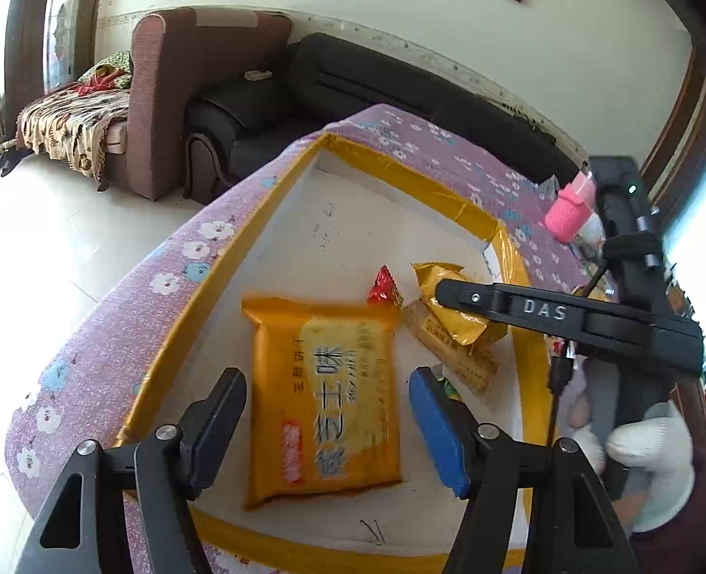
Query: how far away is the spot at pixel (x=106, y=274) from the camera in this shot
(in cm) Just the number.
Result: 86.8
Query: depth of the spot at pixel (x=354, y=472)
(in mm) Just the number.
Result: 115
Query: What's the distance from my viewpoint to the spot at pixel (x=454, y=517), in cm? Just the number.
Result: 13.0
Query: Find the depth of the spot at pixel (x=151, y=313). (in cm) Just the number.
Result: 14.0
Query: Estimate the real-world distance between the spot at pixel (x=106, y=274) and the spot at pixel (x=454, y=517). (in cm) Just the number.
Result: 126.5
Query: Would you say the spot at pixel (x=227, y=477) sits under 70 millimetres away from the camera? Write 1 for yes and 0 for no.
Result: 0
